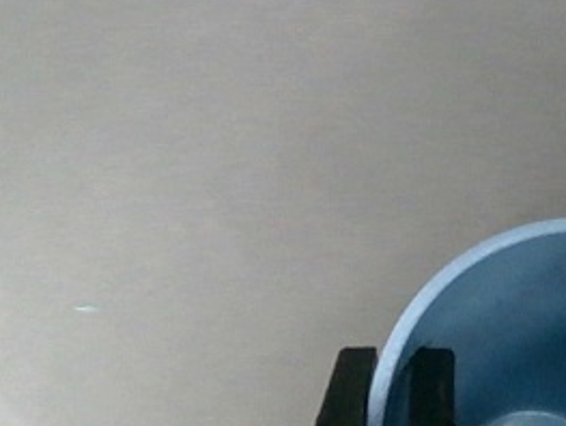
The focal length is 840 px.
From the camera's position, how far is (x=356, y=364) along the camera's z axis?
0.157 metres

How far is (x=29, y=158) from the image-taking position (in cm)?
31.2

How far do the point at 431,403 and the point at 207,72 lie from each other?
0.417ft

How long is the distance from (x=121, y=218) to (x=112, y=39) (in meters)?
0.075

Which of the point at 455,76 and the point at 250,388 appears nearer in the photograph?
the point at 455,76

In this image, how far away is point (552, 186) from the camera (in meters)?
0.194

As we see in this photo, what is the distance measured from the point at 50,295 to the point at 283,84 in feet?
0.601

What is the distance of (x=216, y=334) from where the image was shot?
12.50 inches

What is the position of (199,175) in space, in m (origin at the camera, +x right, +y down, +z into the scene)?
(-0.025, -0.012, 0.266)

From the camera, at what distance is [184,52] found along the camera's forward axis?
0.776ft

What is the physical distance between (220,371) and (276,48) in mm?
155

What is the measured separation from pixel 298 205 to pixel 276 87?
0.040 meters

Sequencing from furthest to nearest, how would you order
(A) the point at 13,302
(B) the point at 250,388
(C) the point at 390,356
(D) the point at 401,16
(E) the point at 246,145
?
1. (A) the point at 13,302
2. (B) the point at 250,388
3. (E) the point at 246,145
4. (D) the point at 401,16
5. (C) the point at 390,356

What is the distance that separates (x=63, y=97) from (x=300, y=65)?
97 millimetres

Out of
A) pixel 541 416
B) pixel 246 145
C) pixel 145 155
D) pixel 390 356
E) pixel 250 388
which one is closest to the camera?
pixel 390 356

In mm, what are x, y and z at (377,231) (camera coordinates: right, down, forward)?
(27, 5, 237)

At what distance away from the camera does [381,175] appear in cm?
22.4

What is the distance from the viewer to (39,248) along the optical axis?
348mm

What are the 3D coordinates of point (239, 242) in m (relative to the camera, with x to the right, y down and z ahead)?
(-0.013, 0.009, 0.276)

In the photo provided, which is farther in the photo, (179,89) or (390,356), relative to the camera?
(179,89)

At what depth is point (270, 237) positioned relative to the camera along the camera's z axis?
26.6 cm

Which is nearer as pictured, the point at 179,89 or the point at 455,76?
the point at 455,76

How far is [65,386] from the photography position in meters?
0.413
